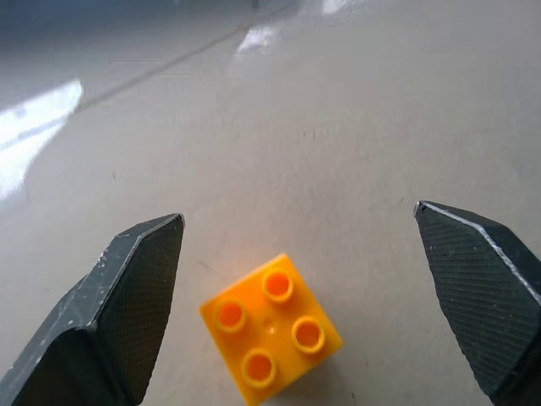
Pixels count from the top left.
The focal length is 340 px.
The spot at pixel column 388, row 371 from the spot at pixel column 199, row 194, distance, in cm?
Approximately 9.3 centimeters.

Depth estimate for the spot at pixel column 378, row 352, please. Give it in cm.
Approximately 10.8 centimeters.

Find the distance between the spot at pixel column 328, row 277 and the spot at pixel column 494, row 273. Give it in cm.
Approximately 5.9 centimeters.

